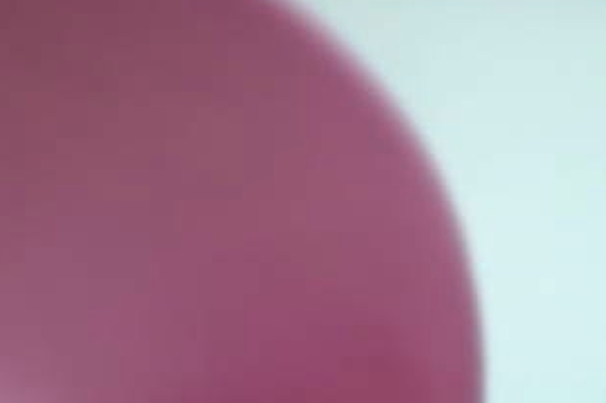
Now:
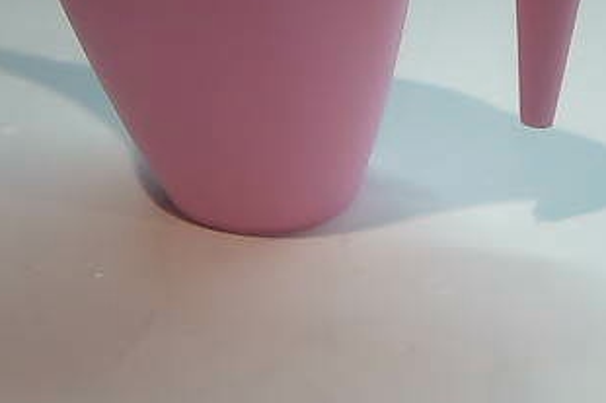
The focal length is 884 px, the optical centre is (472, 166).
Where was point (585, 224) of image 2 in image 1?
out of view
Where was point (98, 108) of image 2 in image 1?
out of view
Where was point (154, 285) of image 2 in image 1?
out of view
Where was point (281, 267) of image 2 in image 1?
out of view
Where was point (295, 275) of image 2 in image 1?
out of view
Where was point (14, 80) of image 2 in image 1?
out of view
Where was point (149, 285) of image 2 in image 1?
out of view
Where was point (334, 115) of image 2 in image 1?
out of view
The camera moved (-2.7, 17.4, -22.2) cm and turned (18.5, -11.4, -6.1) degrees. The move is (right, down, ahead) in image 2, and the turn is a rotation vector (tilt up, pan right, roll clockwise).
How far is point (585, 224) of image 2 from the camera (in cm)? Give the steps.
Same point in image 1: out of view, so can't triangulate
Estimated depth ≈ 37.0 cm
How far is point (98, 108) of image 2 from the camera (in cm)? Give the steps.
Same point in image 1: out of view, so can't triangulate
Estimated depth ≈ 44.3 cm
